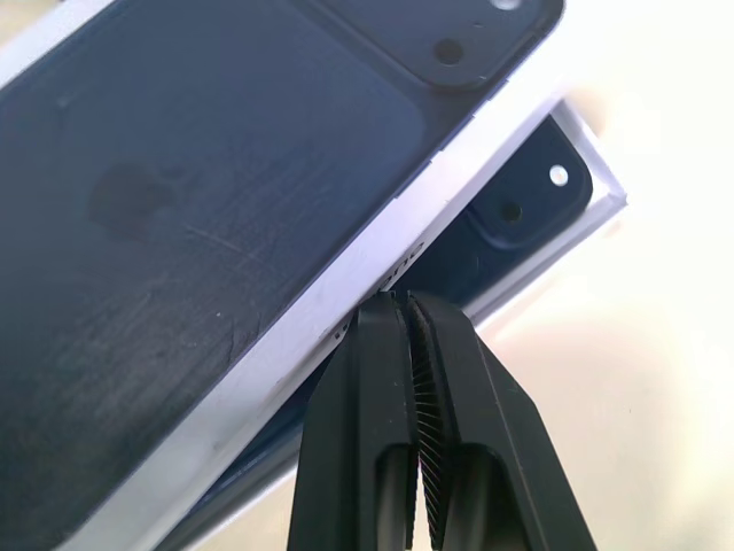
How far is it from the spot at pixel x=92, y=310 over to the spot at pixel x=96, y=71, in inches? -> About 2.1 in.
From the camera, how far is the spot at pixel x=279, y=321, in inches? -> About 3.4 in.
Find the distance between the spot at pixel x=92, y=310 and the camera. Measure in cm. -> About 8.5 cm.
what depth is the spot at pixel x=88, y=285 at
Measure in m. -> About 0.086 m.
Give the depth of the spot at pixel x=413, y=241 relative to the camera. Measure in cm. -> About 9.2 cm.
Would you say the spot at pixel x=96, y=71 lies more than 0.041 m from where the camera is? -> Yes.
